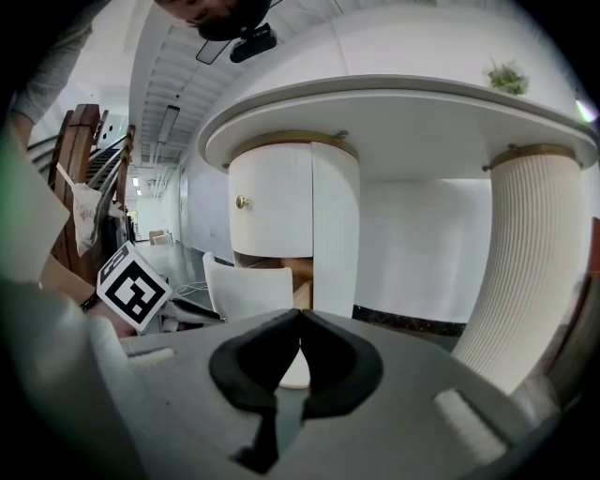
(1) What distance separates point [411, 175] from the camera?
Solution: 0.4m
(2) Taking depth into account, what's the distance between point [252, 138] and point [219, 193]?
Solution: 1.5m
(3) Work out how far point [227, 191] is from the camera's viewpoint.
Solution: 1.4m
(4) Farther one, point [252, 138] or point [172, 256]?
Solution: Point [172, 256]
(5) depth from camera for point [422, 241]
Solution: 0.5m
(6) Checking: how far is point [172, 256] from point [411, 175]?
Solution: 3.4m
